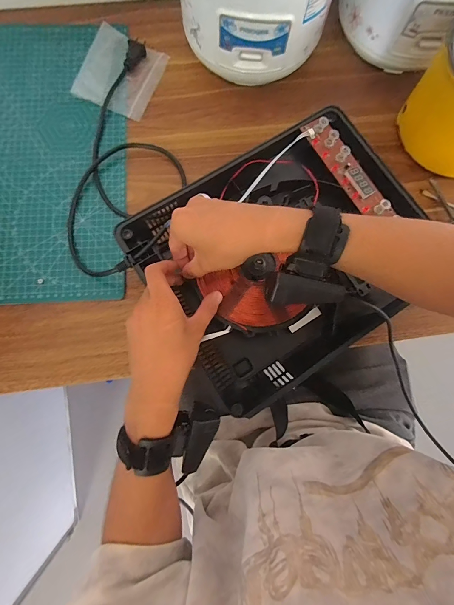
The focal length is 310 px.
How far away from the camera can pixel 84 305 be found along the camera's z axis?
1.323 ft

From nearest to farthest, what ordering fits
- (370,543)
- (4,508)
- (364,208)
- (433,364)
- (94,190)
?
(370,543) < (364,208) < (94,190) < (433,364) < (4,508)

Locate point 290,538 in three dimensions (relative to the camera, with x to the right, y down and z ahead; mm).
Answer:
(49, 183, 240)

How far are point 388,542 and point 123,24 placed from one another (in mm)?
733

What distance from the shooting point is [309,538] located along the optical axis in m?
0.242

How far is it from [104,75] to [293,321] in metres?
0.461

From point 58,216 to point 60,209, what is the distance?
10 mm

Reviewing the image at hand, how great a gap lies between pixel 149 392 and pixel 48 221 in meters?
0.298

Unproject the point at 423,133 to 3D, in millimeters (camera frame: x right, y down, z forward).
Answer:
(284, -245, 448)

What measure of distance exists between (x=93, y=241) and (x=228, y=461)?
0.366 metres

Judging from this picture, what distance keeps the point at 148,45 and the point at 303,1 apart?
0.812 ft

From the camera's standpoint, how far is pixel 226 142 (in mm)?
464

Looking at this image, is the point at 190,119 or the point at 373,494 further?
the point at 190,119

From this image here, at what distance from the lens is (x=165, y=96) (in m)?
0.471

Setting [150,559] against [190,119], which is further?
[190,119]

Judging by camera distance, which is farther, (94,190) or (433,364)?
(433,364)

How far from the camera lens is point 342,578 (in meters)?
0.215

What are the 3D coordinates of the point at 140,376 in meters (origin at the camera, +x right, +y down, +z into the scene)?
(-0.080, 0.068, 0.285)

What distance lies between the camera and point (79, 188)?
1.429 ft

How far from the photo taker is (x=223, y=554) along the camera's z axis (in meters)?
0.299

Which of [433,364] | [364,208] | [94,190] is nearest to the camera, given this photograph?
[364,208]

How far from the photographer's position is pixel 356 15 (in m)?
0.444

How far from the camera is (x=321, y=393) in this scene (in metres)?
0.529
